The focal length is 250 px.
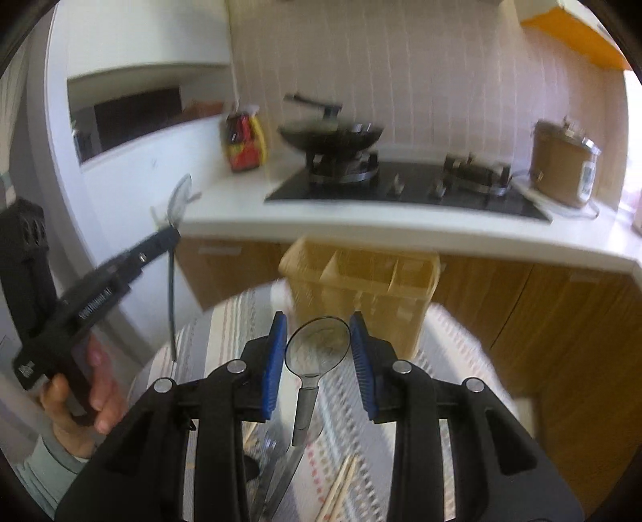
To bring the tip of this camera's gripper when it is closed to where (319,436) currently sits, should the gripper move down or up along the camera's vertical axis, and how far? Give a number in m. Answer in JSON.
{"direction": "down", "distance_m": 0.182}

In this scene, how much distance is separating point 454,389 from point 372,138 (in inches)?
25.96

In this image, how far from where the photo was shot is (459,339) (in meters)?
0.328

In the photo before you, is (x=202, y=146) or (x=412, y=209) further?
(x=202, y=146)

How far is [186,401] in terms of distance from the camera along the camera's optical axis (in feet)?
0.205

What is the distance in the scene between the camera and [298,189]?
0.630 m

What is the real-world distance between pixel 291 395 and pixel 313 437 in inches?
2.78

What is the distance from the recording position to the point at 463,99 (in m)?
0.664

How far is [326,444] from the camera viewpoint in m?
0.243

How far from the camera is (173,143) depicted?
628mm

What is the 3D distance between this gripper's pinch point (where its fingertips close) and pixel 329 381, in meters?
0.228

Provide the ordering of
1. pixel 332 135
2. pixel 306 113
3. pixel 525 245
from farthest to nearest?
pixel 306 113 → pixel 332 135 → pixel 525 245

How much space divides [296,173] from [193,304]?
58.6cm

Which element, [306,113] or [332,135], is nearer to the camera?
[332,135]

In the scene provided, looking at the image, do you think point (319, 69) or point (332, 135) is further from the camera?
point (319, 69)

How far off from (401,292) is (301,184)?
49.5cm

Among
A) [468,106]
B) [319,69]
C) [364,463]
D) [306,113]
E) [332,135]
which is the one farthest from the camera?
[306,113]

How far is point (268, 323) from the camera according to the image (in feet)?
1.370

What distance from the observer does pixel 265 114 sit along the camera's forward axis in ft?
3.011

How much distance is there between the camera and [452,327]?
1.147ft

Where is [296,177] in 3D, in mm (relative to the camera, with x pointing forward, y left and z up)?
(719, 70, 253)

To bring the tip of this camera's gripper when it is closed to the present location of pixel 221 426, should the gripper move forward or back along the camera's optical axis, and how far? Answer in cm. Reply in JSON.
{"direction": "back", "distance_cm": 7.7}

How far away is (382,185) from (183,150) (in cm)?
64.5

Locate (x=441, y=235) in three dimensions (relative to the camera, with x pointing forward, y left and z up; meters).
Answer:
(0.415, -0.226, 0.047)

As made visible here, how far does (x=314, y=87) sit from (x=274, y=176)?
1.395ft

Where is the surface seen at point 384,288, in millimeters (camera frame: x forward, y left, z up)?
(249, -67, -29)

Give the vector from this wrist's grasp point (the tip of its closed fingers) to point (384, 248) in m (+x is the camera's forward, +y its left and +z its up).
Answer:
(0.178, -0.082, 0.052)
